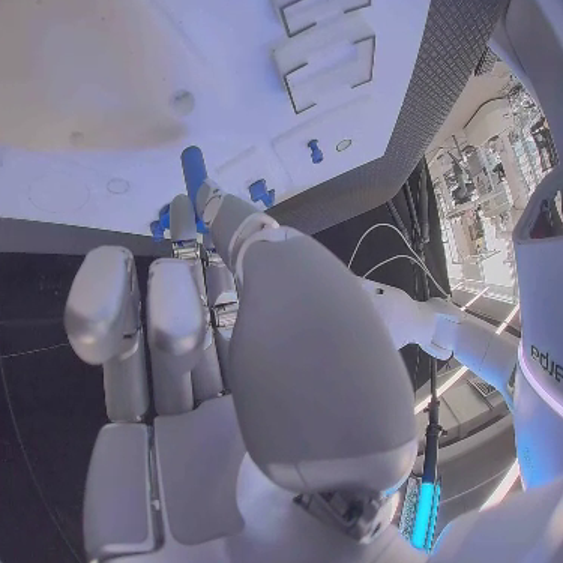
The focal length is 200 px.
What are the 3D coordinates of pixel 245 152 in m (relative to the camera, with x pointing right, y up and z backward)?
(-0.036, 0.108, -0.194)

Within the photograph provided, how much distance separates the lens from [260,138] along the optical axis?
18.3 cm

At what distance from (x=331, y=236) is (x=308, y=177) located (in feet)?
1.678

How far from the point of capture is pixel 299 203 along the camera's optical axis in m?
0.401

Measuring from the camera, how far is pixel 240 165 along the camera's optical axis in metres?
0.213

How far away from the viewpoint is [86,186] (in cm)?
12.9

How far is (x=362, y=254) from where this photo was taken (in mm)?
769

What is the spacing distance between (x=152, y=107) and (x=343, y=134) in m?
0.201

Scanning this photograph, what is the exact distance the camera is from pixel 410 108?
0.199 metres

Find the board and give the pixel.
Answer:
(101, 62)

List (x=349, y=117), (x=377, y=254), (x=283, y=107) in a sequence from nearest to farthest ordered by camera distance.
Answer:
(x=283, y=107)
(x=349, y=117)
(x=377, y=254)

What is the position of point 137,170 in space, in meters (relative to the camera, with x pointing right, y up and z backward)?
(-0.135, 0.085, -0.150)

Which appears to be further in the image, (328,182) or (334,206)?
(334,206)

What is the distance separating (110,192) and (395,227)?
0.818 m

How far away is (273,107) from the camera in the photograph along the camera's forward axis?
15.1 cm

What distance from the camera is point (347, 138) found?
0.737 ft

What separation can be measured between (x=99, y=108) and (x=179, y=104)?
0.058 metres

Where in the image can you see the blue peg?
(194,171)

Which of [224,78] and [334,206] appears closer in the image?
[224,78]
